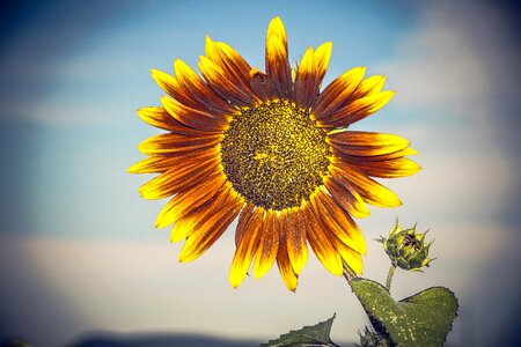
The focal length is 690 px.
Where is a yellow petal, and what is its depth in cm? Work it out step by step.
Position in the image: (247, 249)
Edge pixels: (233, 287), (261, 207)
Apparent size = sqrt((261 - 233)**2 + (287 - 207)**2) = 85 px
Actual size ~ 4.8 cm
Distance from the camera = focal length * actual size / apparent size = 690 * 4.8 / 85 = 39.0 cm
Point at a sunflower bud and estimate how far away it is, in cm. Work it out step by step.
Position in the image: (406, 248)
Edge pixels: (389, 234), (427, 265)
Apparent size = sqrt((427 - 389)**2 + (265 - 234)**2) = 49 px
Actual size ~ 2.5 cm
Distance from the camera = focal length * actual size / apparent size = 690 * 2.5 / 49 = 35.2 cm
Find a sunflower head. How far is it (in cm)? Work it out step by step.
Position in the image: (269, 159)
Edge pixels: (139, 115), (396, 196)
Apparent size = sqrt((396 - 139)**2 + (196 - 115)**2) = 269 px
Actual size ~ 14.8 cm
Distance from the camera = focal length * actual size / apparent size = 690 * 14.8 / 269 = 38.0 cm
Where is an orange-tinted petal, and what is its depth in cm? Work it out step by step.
Position in the image: (171, 161)
Edge pixels: (127, 170), (217, 153)
Apparent size = sqrt((217 - 127)**2 + (170 - 153)**2) = 92 px
Actual size ~ 5.1 cm
Distance from the camera = focal length * actual size / apparent size = 690 * 5.1 / 92 = 38.2 cm
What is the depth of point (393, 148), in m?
0.348
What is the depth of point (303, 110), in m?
0.367
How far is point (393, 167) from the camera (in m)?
0.356
